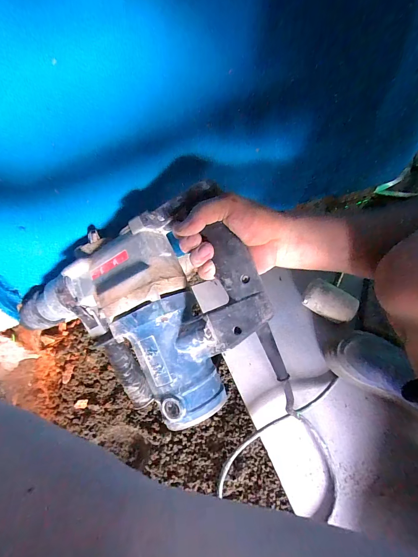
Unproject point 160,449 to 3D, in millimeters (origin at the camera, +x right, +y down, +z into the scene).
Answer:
(-82, 294, 476)

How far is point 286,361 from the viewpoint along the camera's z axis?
0.557m

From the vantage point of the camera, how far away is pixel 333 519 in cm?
43.3

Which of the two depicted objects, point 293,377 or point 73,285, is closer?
point 73,285

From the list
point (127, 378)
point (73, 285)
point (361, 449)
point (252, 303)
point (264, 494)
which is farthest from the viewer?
point (361, 449)

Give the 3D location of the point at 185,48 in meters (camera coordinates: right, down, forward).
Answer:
(-0.022, -0.215, 0.260)

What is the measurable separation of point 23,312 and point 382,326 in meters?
0.668

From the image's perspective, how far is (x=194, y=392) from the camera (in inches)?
12.10

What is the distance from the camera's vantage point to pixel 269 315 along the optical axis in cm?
28.7

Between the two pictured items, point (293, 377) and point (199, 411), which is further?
point (293, 377)

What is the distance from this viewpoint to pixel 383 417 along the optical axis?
1.745ft

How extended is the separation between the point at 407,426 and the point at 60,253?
674 millimetres

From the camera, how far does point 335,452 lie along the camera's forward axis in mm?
488

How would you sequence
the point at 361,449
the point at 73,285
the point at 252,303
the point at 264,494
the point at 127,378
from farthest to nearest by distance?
the point at 361,449 → the point at 264,494 → the point at 127,378 → the point at 73,285 → the point at 252,303

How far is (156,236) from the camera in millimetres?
339

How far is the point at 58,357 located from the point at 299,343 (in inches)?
18.67

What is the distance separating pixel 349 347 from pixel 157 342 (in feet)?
1.353

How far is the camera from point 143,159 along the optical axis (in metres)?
0.327

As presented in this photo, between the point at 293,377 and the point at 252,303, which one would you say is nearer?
the point at 252,303

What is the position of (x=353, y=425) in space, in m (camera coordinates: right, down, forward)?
(0.270, 0.275, 0.518)

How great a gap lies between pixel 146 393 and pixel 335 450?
35.5cm

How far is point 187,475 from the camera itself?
1.512 feet

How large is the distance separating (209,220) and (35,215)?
0.209 metres
